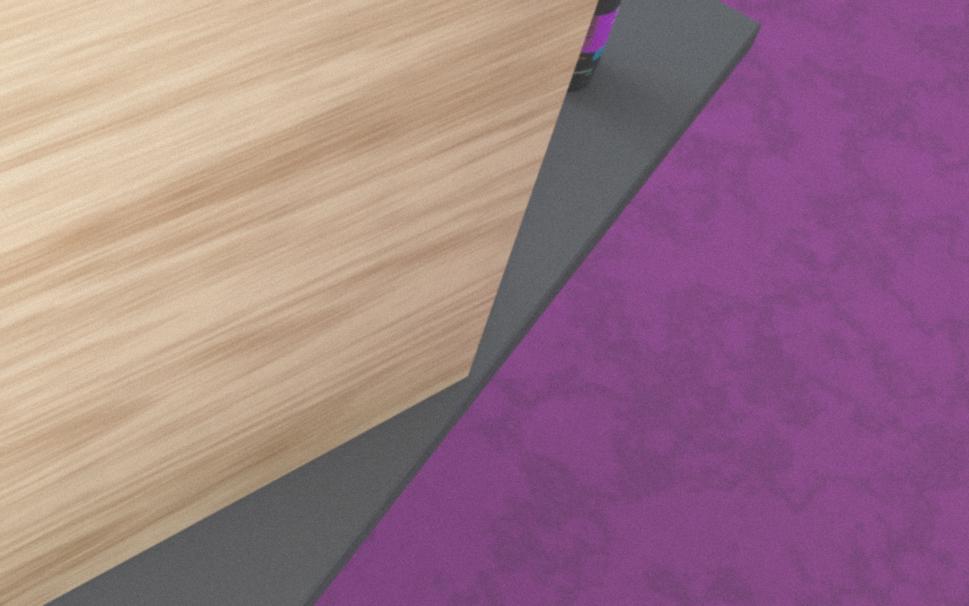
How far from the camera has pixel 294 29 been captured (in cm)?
58.5

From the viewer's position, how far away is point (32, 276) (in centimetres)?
59.4

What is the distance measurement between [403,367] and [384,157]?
21.3cm

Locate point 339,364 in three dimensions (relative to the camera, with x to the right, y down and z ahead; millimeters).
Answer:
(-77, 33, 827)

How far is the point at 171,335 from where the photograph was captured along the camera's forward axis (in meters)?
0.693

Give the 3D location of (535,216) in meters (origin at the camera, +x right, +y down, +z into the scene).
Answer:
(0.035, -0.059, 1.049)

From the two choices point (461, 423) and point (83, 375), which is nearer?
point (83, 375)

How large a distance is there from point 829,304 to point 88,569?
50.28 inches

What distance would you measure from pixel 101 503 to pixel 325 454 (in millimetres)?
166

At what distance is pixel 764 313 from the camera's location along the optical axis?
6.178 feet

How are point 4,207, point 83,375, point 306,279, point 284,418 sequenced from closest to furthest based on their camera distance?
point 4,207 < point 83,375 < point 306,279 < point 284,418

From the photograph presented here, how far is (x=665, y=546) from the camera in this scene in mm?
1654

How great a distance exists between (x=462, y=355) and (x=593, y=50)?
28.8 centimetres

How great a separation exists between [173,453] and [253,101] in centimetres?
24.4

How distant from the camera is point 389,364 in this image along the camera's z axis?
2.849ft

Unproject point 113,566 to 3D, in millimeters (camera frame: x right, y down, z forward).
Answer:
(-199, 142, 832)

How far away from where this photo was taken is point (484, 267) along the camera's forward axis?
854mm

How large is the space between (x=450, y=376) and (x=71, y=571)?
0.835 ft

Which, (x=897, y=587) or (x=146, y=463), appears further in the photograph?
(x=897, y=587)

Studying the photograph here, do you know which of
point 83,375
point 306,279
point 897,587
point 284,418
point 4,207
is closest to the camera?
point 4,207

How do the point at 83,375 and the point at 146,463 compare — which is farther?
the point at 146,463

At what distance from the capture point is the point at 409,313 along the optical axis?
0.836 meters

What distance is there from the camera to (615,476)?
169.5cm
